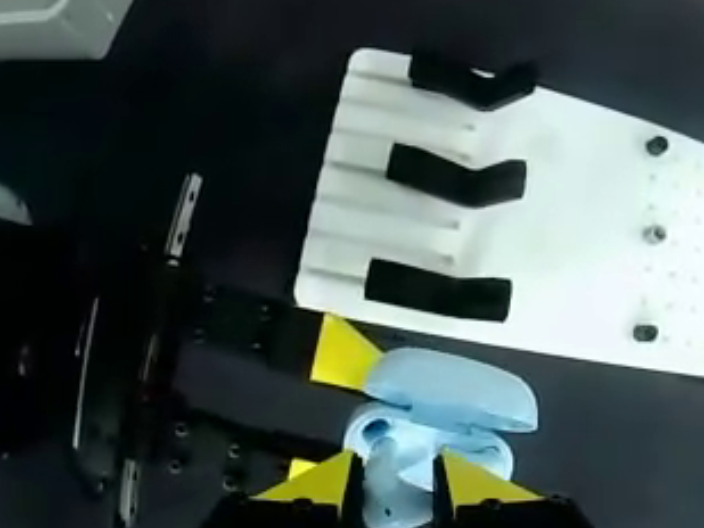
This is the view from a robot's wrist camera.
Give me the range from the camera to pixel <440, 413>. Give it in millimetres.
I'd estimate 123 millimetres.
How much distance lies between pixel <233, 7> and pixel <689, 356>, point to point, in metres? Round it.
Close to 0.37 metres.
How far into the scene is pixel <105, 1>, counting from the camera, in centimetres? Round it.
It's 26 centimetres away.
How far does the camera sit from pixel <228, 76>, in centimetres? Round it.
28 centimetres, roughly.
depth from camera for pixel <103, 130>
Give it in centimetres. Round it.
Estimated at 28 centimetres.
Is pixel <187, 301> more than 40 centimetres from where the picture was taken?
No
